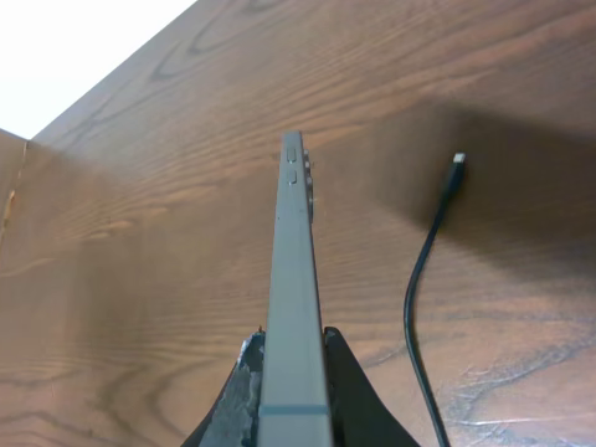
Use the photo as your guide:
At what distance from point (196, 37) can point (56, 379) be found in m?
0.513

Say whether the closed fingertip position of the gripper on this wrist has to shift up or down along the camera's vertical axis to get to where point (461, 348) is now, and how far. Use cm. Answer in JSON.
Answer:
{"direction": "down", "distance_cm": 4.2}

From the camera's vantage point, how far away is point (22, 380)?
1.927 feet

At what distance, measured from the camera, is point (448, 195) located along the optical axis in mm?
281

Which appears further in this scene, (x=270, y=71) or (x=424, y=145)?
(x=270, y=71)

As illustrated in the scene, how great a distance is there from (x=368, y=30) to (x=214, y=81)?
0.716 feet

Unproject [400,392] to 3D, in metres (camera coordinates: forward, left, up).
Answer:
(0.265, -0.067, -0.111)

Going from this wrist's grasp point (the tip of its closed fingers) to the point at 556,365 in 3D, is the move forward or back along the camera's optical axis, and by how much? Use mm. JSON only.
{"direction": "forward", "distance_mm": 125}

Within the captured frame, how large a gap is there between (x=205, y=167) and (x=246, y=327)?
201mm

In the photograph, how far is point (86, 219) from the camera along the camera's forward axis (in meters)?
0.616

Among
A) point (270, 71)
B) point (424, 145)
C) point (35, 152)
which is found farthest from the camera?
point (35, 152)

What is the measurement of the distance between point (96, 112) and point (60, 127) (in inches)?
6.36

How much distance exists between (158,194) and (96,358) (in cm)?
21.7

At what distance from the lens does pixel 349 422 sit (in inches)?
2.42

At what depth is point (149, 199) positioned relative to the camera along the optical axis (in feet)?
1.706

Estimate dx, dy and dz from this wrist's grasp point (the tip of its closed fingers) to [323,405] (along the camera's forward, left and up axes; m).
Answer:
(-0.029, -0.007, 0.005)

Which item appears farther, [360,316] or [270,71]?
[270,71]

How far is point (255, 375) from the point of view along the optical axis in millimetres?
75

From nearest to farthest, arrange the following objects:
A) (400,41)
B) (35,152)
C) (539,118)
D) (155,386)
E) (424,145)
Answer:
1. (539,118)
2. (424,145)
3. (400,41)
4. (155,386)
5. (35,152)

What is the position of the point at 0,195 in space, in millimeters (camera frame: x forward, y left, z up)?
(851, 649, 61)

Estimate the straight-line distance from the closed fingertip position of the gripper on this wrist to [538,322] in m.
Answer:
0.195

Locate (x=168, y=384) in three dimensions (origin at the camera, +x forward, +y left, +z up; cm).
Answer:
(39.9, 13.0, -16.1)

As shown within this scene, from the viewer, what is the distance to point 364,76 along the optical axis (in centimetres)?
36.0

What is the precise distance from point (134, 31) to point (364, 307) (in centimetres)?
61.7

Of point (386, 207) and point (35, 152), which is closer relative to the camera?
point (386, 207)

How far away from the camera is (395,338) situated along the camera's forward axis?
277 mm

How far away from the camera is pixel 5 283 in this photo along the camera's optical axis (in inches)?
29.36
